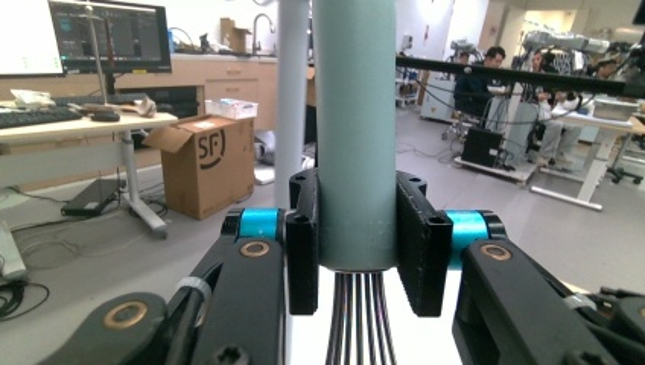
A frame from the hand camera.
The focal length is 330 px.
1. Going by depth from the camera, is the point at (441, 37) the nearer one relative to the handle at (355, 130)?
no
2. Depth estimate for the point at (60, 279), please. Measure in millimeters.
about 1368mm
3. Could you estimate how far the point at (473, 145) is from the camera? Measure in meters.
about 3.255m
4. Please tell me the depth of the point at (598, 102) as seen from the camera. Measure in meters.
about 2.629m
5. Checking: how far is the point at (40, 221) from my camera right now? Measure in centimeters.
about 173.7cm
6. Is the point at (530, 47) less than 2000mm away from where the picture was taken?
no
